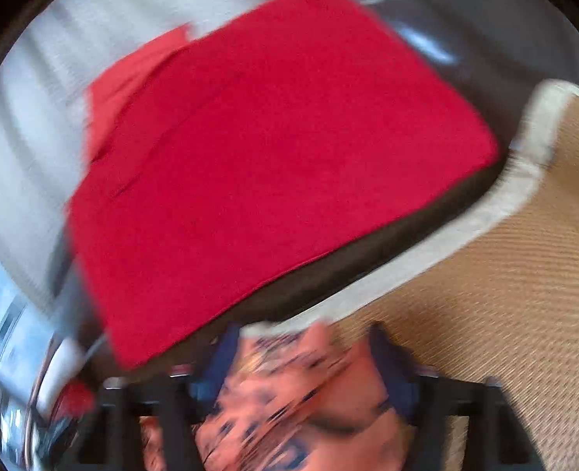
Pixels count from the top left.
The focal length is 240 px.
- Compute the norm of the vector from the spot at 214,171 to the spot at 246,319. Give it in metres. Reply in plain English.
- Best guess: 0.210 metres.
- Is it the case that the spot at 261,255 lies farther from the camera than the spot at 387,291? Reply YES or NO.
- YES
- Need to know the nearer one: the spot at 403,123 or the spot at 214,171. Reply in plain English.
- It looks like the spot at 403,123 is nearer.
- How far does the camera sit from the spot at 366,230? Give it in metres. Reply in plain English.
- The spot at 366,230 sits about 0.270 metres away.
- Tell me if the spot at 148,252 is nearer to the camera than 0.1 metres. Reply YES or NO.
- NO
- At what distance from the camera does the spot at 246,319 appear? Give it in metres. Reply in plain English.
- Roughly 0.309 metres from the viewpoint.
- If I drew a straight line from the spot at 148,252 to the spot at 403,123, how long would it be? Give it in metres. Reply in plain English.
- It comes to 0.423 metres.
